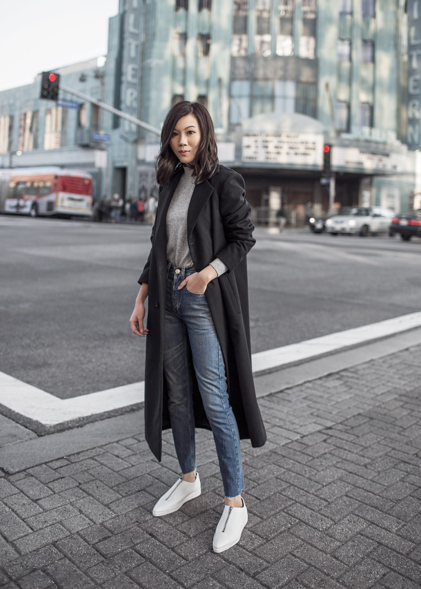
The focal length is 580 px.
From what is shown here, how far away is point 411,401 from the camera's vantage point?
4.43 meters

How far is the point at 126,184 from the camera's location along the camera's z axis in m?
43.8

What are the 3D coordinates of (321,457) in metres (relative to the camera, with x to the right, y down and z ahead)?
(0.65, 0.95, 3.40)

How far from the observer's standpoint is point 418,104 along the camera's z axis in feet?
129

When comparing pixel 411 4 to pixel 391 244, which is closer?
pixel 391 244

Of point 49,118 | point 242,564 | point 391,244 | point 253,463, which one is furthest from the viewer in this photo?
point 49,118

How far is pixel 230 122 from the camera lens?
39.0 meters

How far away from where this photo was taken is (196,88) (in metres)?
39.8

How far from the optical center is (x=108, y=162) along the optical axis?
144 ft

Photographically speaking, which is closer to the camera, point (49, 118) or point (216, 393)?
point (216, 393)

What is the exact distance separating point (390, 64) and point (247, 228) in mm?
42696

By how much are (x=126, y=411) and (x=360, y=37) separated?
41975mm

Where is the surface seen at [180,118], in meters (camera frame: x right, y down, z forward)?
(-0.13, -0.74, 2.46)

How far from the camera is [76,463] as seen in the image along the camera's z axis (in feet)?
10.5

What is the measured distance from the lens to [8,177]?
4144 centimetres

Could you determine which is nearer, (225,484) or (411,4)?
(225,484)

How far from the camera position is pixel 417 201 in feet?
137

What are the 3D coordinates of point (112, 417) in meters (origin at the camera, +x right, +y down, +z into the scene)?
(-0.66, 0.82, 3.91)

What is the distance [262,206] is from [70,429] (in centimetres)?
3775

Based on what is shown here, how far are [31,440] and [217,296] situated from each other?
66.0 inches

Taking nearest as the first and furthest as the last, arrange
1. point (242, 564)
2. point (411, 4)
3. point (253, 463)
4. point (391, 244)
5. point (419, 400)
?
point (242, 564) → point (253, 463) → point (419, 400) → point (391, 244) → point (411, 4)

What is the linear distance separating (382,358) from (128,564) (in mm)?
3990

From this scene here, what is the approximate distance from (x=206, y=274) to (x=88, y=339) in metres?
3.92
